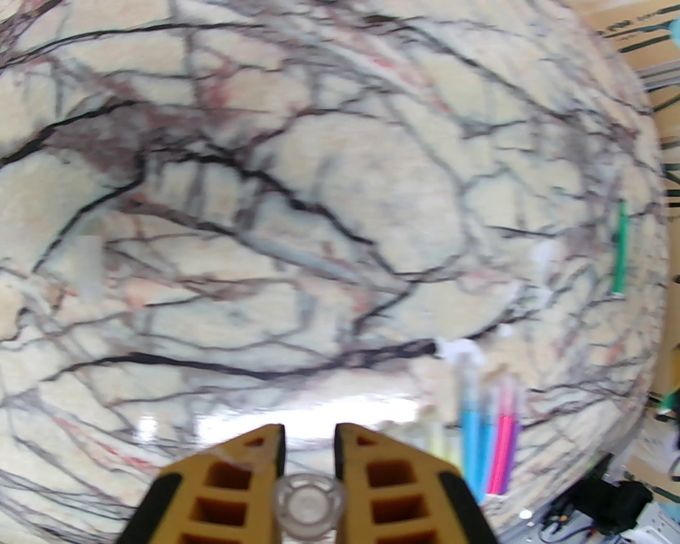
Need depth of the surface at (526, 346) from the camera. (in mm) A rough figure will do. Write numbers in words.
Two hundred forty-six millimetres.
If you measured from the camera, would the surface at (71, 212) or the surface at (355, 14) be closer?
The surface at (71, 212).
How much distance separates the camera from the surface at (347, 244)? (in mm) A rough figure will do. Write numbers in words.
Two hundred millimetres.
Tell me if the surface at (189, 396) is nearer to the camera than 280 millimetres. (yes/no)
Yes.
